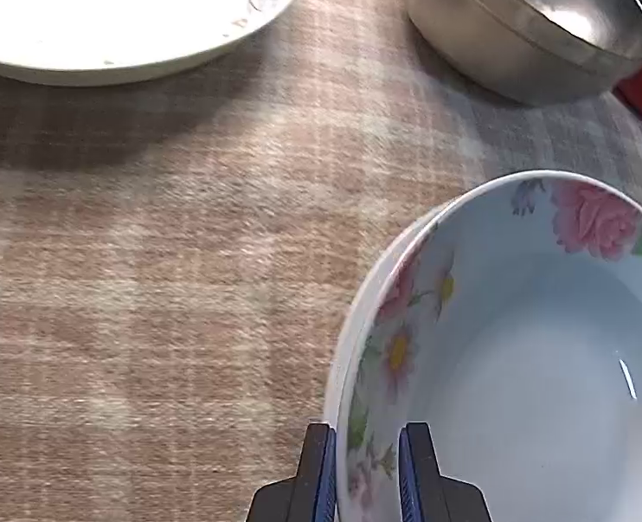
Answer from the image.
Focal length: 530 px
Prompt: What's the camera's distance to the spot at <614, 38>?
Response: 0.241 metres.

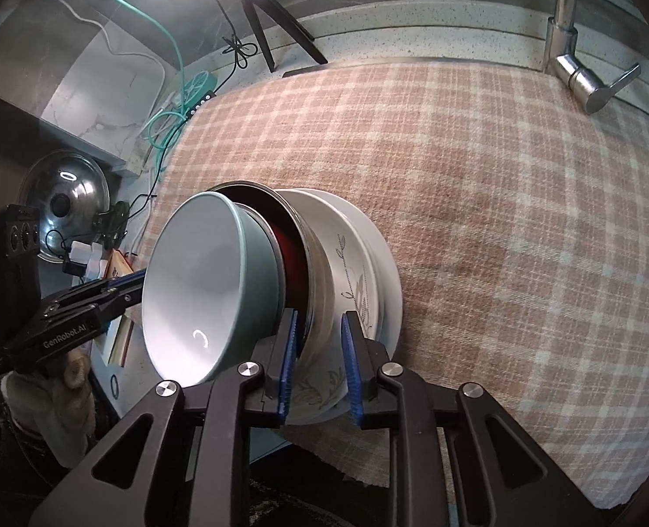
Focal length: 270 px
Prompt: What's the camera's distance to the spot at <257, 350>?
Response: 0.090 metres.

